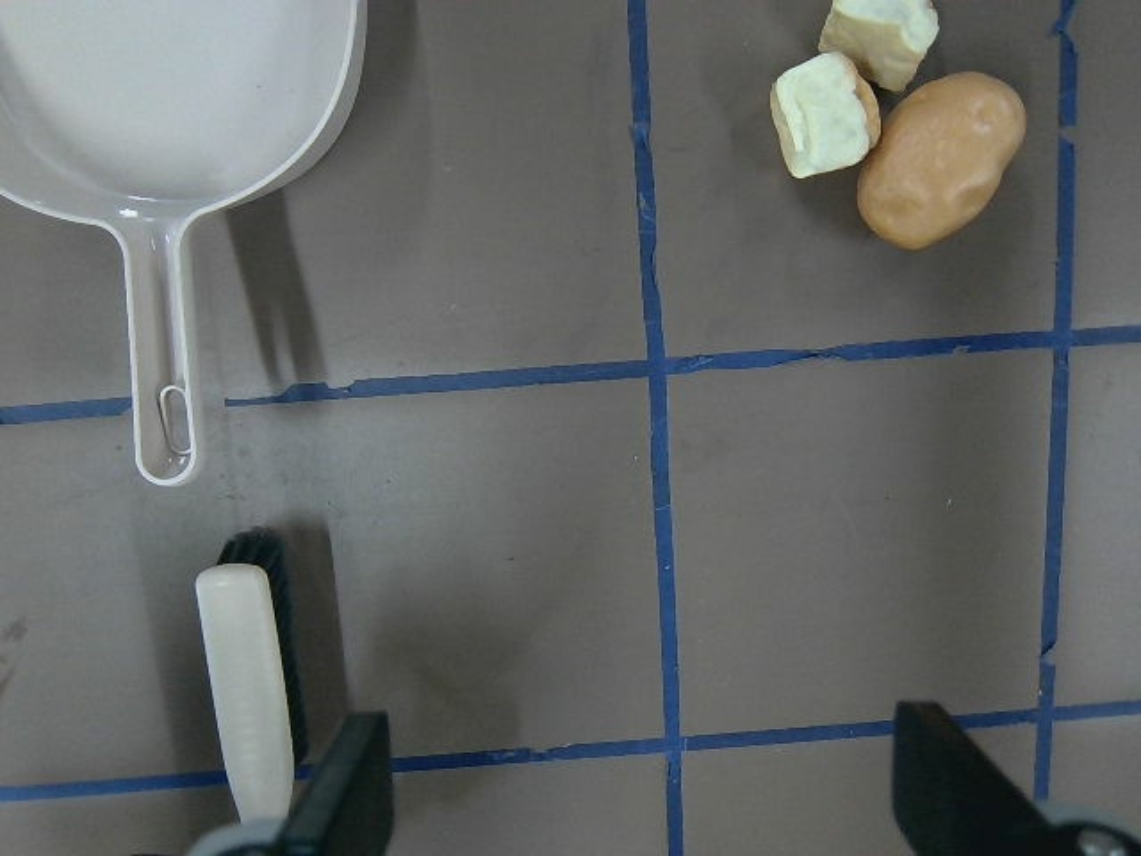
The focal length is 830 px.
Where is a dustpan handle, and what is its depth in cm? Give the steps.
Location: (161, 307)
Edge pixels: (149, 219), (170, 484)
Size in pixels = sqrt((170 - 149)^2 + (484 - 219)^2) = 266 px
Physical size: about 13.2 cm
Depth = focal length * physical size / size in pixels = 830 * 13.2 / 266 = 41.2 cm
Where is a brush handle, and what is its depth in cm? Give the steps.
Location: (236, 605)
Edge pixels: (228, 564), (269, 817)
Size in pixels = sqrt((269 - 228)^2 + (817 - 564)^2) = 256 px
Physical size: about 14.8 cm
Depth = focal length * physical size / size in pixels = 830 * 14.8 / 256 = 48.0 cm
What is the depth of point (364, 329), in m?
0.47
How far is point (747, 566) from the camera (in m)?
0.50
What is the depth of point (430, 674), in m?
0.51
